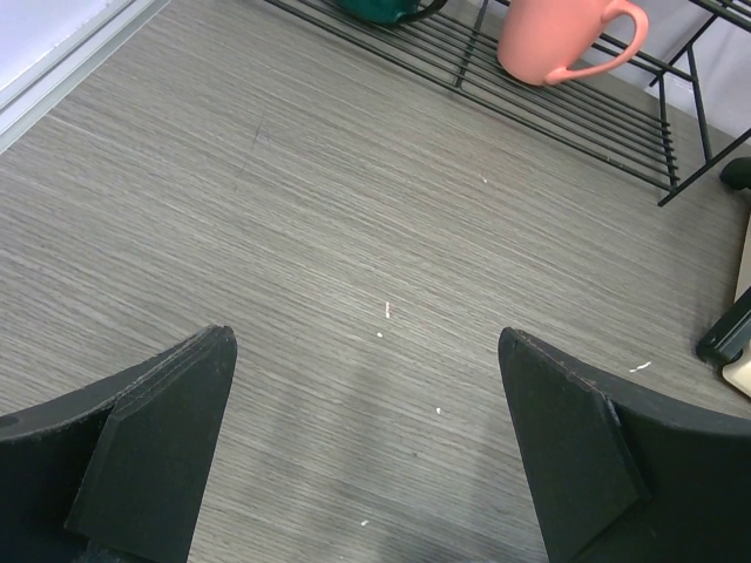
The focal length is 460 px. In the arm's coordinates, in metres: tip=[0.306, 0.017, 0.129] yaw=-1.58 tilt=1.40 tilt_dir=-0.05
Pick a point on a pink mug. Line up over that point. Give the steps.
Pink mug: at (546, 34)
Where the gripper would land: (311, 419)
Offset right in the image ≈ 0.152 m
Offset up in the image ≈ 0.289 m
Image right, in the arm's axes = (cos(yaw), sin(yaw)) = (cos(-1.58), sin(-1.58)) = (-0.009, -1.000)
Image up, in the arm's axes = (-sin(yaw), cos(yaw)) = (1.000, -0.009)
Move = offset right × image right + offset up × image up = 0.152 × (-0.009, -1.000) + 0.289 × (1.000, -0.009) = (0.288, -0.155) m
New position = tip + move = (0.306, 0.017) + (0.288, -0.155) = (0.594, -0.138) m
Distance to move = √(0.288² + (-0.155)²) = 0.327 m
Lined up already (within 0.02 m)? 0.327 ≥ 0.02, so no
